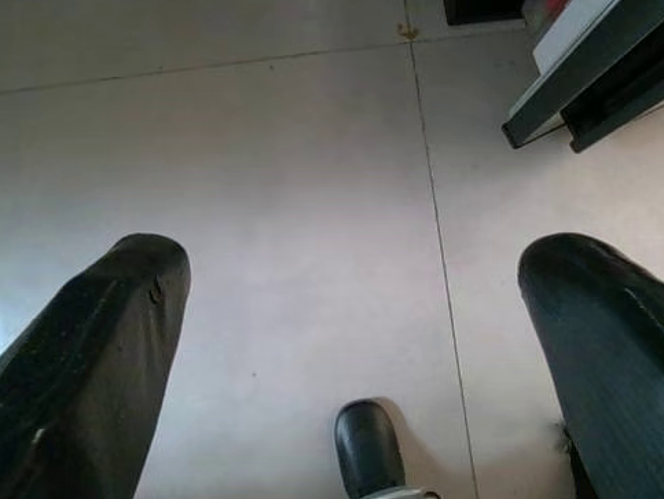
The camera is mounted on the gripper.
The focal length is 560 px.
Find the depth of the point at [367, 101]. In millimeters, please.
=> I'd estimate 715 millimeters.
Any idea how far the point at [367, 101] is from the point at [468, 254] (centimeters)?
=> Roughly 23.2 centimeters.
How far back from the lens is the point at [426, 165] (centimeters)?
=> Maybe 70.3 centimeters.
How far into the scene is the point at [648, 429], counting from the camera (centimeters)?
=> It's roughly 7.0 centimeters from the lens.
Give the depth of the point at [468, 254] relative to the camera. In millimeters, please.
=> Looks like 690 millimeters.
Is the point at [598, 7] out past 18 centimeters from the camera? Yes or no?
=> Yes
